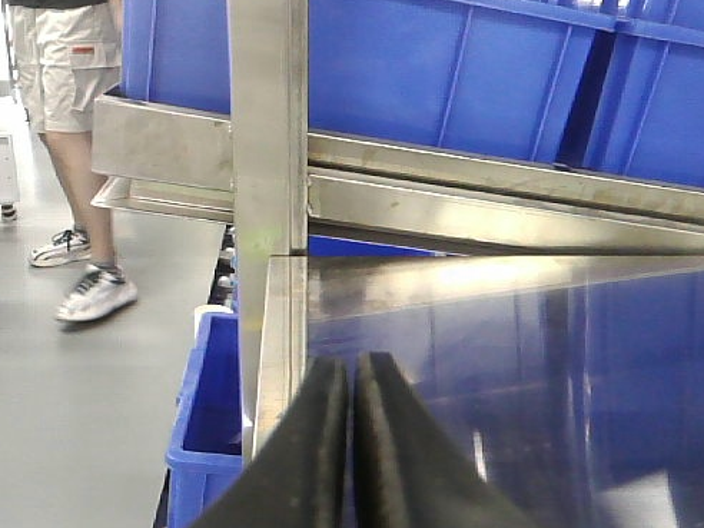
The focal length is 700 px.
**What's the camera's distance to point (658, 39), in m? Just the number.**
0.675

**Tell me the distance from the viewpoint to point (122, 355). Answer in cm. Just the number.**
199.2

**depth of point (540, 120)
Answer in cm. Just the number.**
71.7

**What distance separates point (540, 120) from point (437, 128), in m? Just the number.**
0.105

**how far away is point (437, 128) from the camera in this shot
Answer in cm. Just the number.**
71.8

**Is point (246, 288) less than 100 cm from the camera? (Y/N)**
Y

